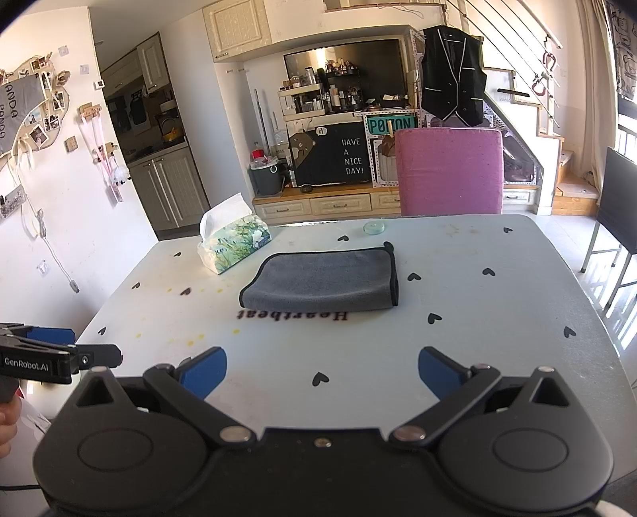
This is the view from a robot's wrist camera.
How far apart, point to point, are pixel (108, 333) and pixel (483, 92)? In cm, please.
Best guess: 229 centimetres.
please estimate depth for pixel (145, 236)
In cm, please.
I'd estimate 131 centimetres.
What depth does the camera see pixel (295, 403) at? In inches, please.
Roughly 15 inches from the viewpoint.
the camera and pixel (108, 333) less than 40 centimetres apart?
no
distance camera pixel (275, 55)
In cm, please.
That's 197 centimetres.
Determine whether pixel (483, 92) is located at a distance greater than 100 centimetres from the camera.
yes
